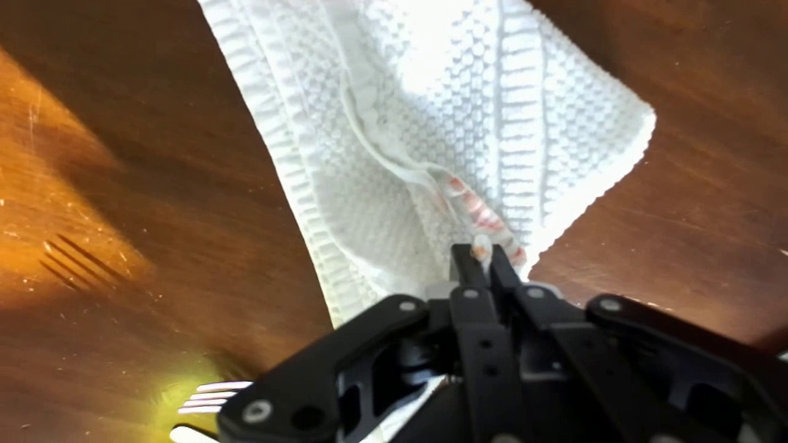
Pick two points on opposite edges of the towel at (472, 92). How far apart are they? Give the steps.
True size ≈ 12.1 cm
Endpoints: (278, 174), (578, 48)
Size in the image = sqrt((578 - 278)^2 + (174 - 48)^2) = 325 px
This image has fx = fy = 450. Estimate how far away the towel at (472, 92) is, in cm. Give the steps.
Depth = focal length * true size / size in the image = 450 * 12.1 / 325 = 16.8 cm
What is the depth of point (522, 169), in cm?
16.9
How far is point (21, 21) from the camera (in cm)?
15.9
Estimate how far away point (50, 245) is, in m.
0.20
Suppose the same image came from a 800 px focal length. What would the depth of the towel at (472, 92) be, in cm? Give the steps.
Depth = focal length * true size / size in the image = 800 * 12.1 / 325 = 29.8 cm
